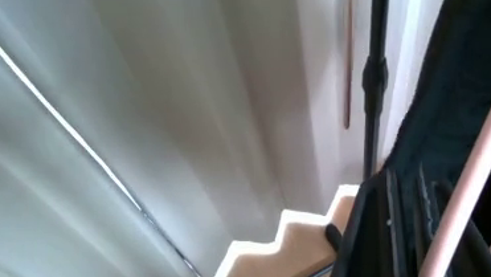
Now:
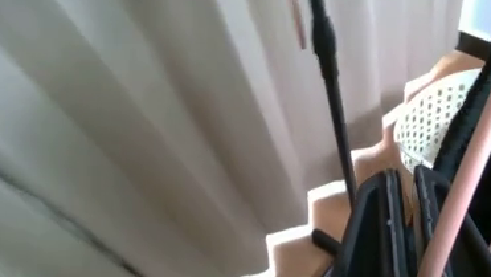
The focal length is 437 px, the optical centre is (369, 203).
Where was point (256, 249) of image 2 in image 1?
[269, 221]
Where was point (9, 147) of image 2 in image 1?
[58, 77]
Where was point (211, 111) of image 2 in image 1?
[261, 88]
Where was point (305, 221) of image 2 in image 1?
[323, 213]
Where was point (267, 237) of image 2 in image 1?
[284, 212]
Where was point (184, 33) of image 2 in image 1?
[254, 12]
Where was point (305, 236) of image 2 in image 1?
[319, 225]
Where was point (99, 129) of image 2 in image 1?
[148, 79]
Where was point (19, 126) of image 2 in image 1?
[71, 60]
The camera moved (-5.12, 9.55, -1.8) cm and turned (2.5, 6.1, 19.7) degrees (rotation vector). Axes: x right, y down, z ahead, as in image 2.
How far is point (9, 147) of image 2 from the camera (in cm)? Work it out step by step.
In image 1: (58, 77)
Lens distortion: small
Without the rotation = (58, 77) rotated by (-2.5, -6.1, -19.7) degrees = (-39, 216)
Disparity in y = 216 - 147 = 69 px
Pixels from centre = 216 - 203 = 13 px
Depth = (focal length · move down - pixels from centre · move ahead) / disparity = (437 · 9.55 - 13 · (-1.8)) / 69 = (4173.35 - (-23.4)) / 69 = 4196.75 / 69 = 60.8 cm
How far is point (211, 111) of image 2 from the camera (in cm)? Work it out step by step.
In image 1: (261, 88)
Lens distortion: small
Without the rotation = (261, 88) rotated by (-2.5, -6.1, -19.7) degrees = (182, 156)
Disparity in y = 156 - 111 = 45 px
Pixels from centre = 156 - 203 = -47 px
Depth = (focal length · move down - pixels from centre · move ahead) / disparity = (437 · 9.55 - (-47) · (-1.8)) / 45 = (4173.35 - 84.6) / 45 = 4088.75 / 45 = 90.9 cm
